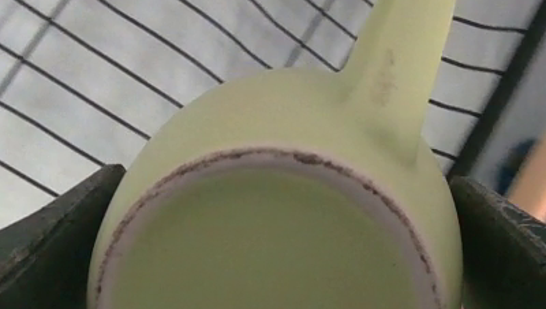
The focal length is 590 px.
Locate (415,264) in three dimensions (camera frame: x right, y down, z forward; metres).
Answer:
(0.021, 0.016, 0.086)

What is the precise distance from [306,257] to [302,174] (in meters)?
0.013

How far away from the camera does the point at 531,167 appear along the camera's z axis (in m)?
0.257

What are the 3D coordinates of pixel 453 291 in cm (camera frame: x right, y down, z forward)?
(2.9, 2.2, 9.4)

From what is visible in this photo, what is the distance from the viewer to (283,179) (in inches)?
3.34

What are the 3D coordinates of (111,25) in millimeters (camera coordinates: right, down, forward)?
(-98, -79, 359)

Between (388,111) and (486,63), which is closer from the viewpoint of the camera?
(388,111)

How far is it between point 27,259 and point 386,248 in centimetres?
5.4

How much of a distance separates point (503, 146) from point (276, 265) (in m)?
0.453

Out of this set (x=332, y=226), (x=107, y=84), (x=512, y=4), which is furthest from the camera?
(x=512, y=4)

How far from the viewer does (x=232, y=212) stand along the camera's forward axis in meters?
0.087

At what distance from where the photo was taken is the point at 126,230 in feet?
0.291

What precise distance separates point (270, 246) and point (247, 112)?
23 millimetres

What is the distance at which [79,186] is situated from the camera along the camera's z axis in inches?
4.87

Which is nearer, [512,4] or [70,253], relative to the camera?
[70,253]

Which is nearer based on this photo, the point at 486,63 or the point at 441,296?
the point at 441,296

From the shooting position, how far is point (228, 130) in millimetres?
92

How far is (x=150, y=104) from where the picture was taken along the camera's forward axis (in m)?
0.378

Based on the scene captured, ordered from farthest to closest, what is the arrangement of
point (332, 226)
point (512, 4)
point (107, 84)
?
point (512, 4) > point (107, 84) > point (332, 226)

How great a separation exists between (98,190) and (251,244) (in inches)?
1.96

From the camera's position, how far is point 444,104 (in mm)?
464

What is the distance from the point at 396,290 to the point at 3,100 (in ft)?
1.035

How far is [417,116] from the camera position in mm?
99
